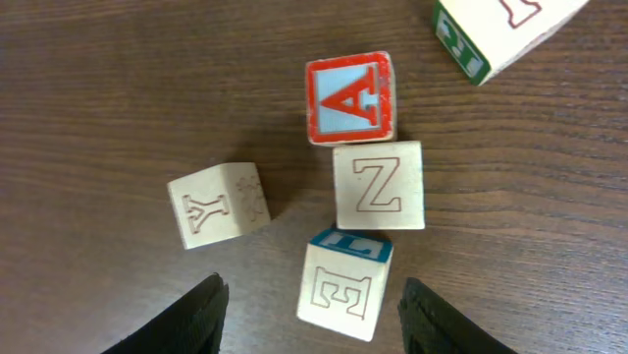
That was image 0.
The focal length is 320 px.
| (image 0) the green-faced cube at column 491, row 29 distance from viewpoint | 3.9 inches |
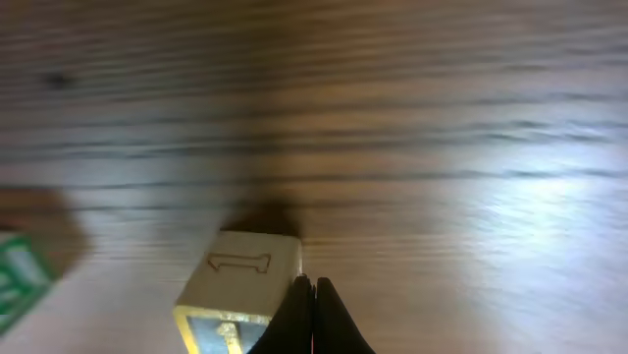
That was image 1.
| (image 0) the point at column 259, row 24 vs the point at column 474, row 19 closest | The point at column 474, row 19 |
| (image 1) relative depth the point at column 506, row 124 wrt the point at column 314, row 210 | -0.8 inches |
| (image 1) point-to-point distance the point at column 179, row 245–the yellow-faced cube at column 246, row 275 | 1.5 inches |
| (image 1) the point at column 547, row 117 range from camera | 3.0 inches |
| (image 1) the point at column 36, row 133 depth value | 3.9 inches |
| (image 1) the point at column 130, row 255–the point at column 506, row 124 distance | 5.2 inches |
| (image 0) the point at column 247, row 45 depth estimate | 6.2 inches |
